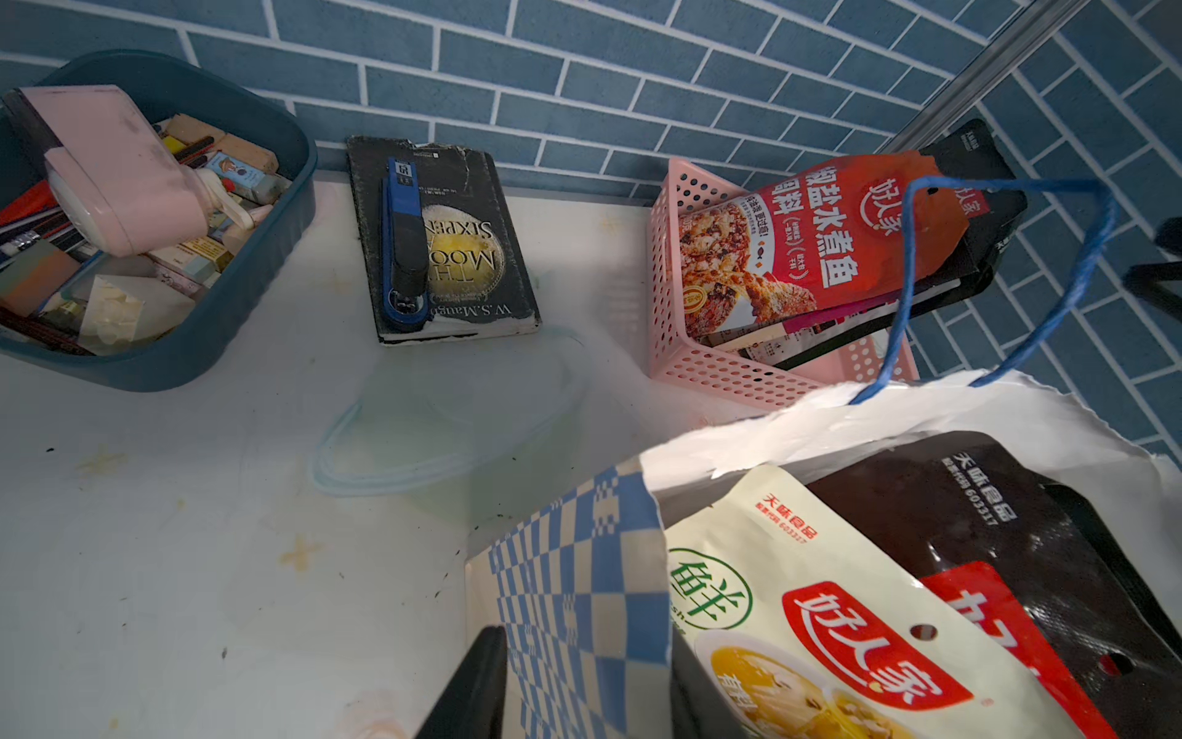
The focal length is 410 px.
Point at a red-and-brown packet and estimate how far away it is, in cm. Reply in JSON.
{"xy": [794, 250], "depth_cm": 41.7}
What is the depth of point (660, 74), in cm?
44.6
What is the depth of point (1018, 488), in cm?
16.2
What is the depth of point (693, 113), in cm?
50.2
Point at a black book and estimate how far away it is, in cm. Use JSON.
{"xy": [478, 278], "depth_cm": 40.1}
